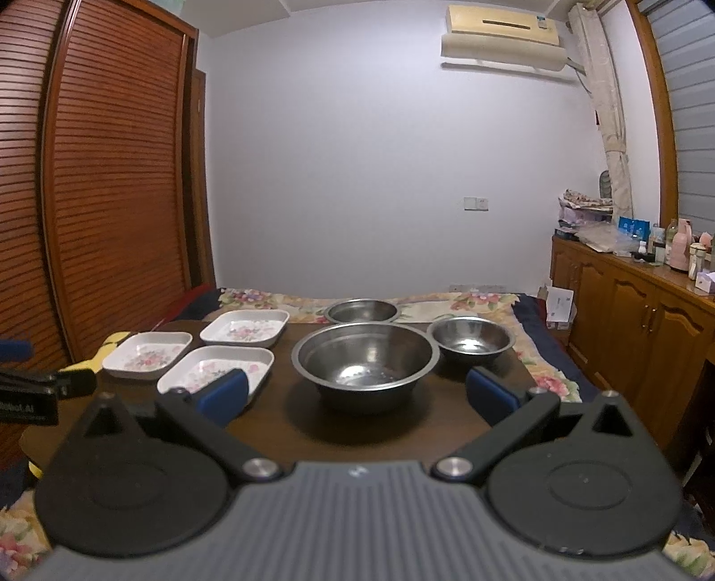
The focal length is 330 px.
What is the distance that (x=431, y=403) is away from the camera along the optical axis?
0.37m

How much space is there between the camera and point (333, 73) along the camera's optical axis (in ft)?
6.38

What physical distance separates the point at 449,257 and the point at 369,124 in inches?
41.55

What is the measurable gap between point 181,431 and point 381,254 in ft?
7.28

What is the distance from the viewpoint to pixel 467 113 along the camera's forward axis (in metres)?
1.91

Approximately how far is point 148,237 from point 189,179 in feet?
1.18

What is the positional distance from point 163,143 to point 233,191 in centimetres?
118.5

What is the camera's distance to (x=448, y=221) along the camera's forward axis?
213.6 centimetres

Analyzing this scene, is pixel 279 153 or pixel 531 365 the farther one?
pixel 279 153

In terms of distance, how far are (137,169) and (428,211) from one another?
1743 mm

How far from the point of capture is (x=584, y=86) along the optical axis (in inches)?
65.85

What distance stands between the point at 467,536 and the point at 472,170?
7.477 feet

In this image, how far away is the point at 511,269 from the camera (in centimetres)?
215.6

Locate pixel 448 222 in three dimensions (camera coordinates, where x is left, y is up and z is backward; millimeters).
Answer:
(-600, 479, -2138)

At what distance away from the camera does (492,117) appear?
189.2 cm

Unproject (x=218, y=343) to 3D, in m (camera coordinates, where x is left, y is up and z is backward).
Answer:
(0.231, -0.082, -0.502)

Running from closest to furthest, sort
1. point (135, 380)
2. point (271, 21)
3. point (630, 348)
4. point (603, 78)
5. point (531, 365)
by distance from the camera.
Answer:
point (135, 380) < point (531, 365) < point (630, 348) < point (603, 78) < point (271, 21)

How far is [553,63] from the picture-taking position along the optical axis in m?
1.58

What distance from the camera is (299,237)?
2301mm

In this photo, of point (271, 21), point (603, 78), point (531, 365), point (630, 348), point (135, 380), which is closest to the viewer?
point (135, 380)

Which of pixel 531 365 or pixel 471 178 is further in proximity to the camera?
pixel 471 178

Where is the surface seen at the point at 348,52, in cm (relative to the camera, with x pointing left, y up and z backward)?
(8.1, 170.7, -188.3)

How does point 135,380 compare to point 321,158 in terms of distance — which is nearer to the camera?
point 135,380
